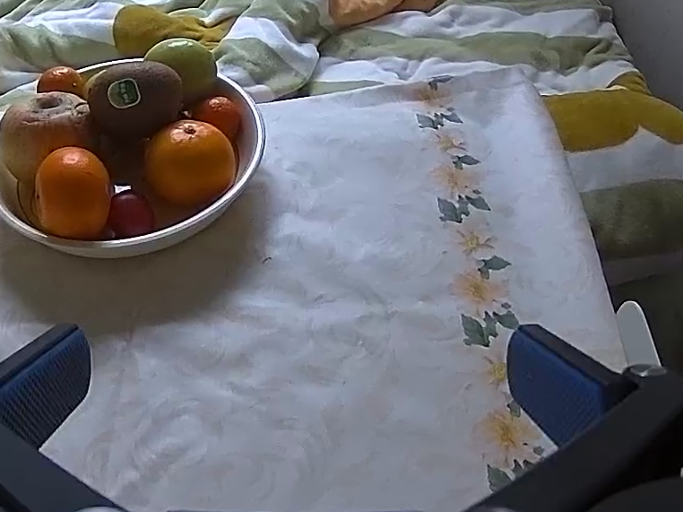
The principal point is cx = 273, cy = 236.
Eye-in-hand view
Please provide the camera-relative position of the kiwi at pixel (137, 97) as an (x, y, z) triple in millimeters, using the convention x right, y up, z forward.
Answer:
[-97, 48, 412]
